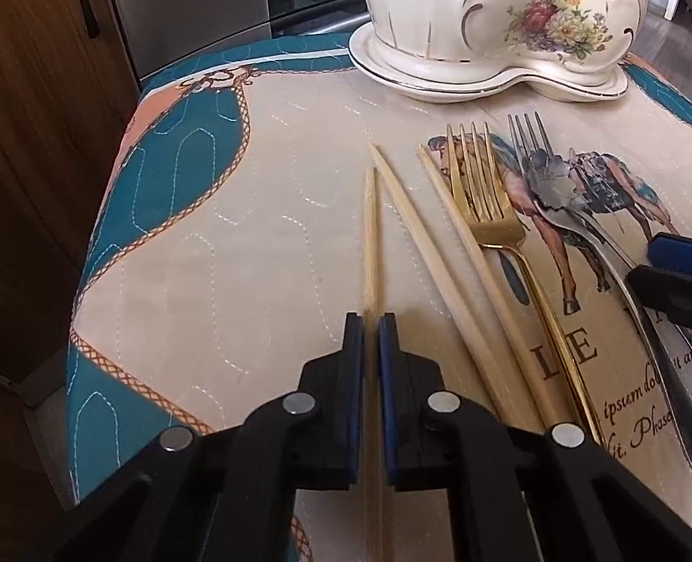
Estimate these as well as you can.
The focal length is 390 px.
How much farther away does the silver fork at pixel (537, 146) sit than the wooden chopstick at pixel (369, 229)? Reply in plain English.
24 mm more distance.
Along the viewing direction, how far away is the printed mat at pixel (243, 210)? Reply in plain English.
161 mm or so.
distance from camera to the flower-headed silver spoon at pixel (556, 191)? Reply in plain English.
Roughly 161 mm.
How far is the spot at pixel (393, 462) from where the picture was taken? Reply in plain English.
The spot at pixel (393, 462) sits about 69 mm away.
